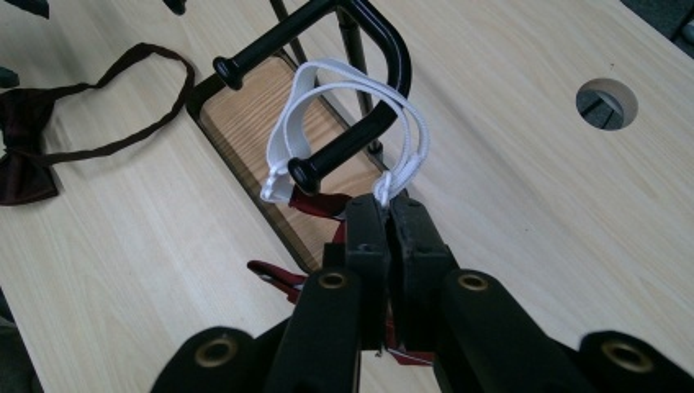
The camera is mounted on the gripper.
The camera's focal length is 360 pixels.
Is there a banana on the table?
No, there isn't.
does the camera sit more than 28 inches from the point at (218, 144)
Nope
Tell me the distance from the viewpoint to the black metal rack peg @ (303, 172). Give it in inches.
Around 3.4 inches
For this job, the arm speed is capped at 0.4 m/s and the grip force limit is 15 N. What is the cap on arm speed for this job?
0.4 m/s
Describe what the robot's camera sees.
A dark gripper holds a white looped strap near a black metal stand with rounded ends on its prongs. The stand has a wooden base with a dark rim, and some dark red fabric items are around it. A dark bow tie lies on the light wood-grain table to the left, and a round hole is cut in the tabletop to the right.
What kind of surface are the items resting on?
A light wood-grain tabletop.
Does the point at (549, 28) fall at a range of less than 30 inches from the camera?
Yep
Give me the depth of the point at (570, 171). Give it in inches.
Around 11.6 inches
